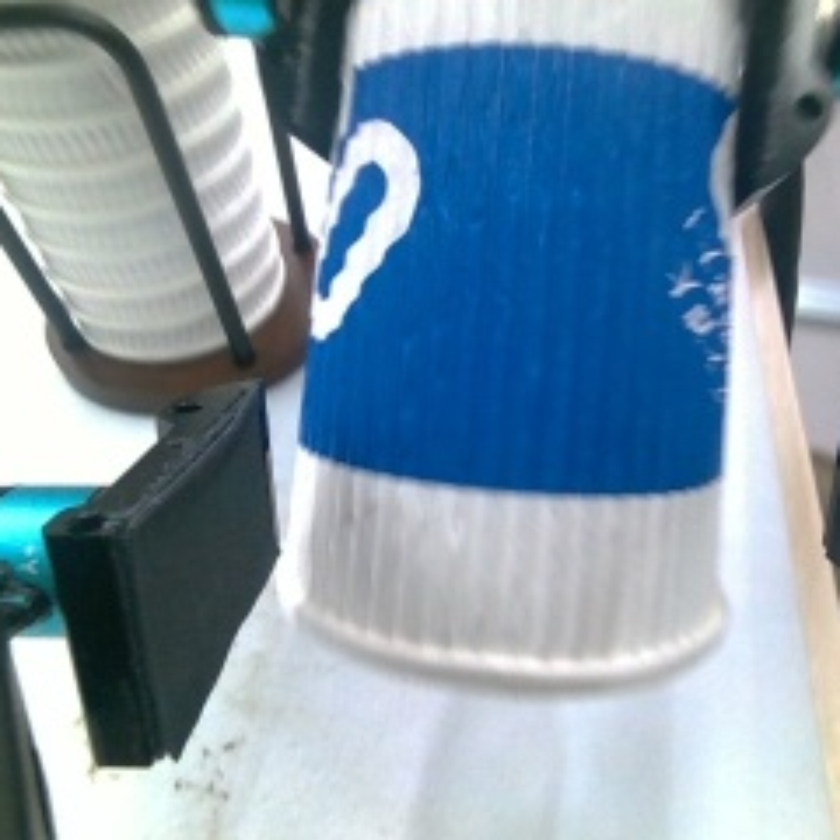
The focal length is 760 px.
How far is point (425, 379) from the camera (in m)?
0.095
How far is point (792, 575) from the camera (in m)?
0.216
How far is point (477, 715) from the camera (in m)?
0.192
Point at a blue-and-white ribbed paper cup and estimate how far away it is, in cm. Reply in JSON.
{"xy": [505, 523], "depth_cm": 9.1}
